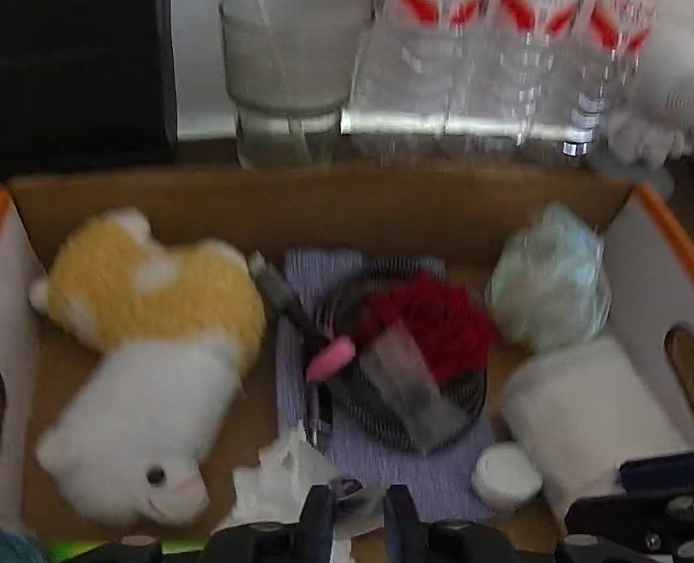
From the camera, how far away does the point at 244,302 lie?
0.227 metres

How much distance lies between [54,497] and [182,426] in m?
0.072

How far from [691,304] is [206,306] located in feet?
0.736

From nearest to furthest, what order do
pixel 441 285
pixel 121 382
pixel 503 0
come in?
pixel 121 382
pixel 441 285
pixel 503 0

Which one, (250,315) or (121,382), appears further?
(250,315)

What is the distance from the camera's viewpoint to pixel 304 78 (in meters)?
0.320

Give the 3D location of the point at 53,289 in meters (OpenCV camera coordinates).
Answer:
(-0.124, 0.001, 0.228)

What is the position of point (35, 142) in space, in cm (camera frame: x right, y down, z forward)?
(-14.4, -6.8, 24.3)

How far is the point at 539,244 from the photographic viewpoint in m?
0.254

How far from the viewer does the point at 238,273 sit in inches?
9.13

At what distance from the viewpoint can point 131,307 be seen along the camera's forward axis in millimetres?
214

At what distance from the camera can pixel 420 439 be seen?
0.229m

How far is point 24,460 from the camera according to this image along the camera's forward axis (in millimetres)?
214

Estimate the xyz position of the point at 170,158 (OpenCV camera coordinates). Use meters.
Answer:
(-0.084, -0.060, 0.271)

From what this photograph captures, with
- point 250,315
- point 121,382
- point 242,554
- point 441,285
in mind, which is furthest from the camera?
point 441,285

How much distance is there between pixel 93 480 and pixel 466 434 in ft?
0.501

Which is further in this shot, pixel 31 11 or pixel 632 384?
pixel 632 384

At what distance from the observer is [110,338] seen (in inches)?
8.36

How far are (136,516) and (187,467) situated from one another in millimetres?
27

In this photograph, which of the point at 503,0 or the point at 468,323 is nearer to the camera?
the point at 468,323

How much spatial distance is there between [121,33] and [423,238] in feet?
0.562

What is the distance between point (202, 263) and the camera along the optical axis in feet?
0.740

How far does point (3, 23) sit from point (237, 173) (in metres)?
0.125
